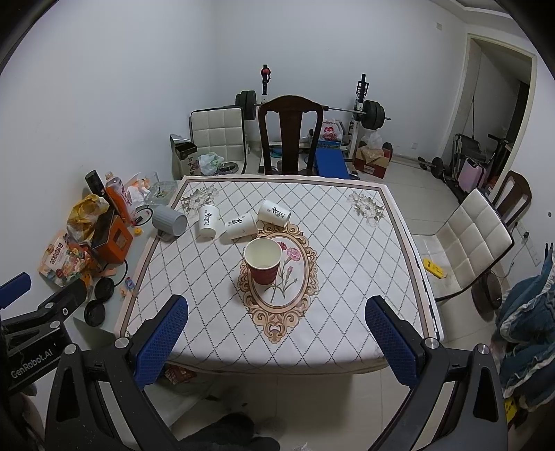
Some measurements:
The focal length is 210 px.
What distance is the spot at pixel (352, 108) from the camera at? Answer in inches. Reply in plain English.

Roughly 81.2 in from the viewpoint.

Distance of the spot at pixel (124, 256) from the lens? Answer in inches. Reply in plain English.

It's 23.6 in away.

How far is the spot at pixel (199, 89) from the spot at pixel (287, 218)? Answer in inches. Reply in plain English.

Roughly 60.0 in.

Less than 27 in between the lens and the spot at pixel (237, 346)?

Yep

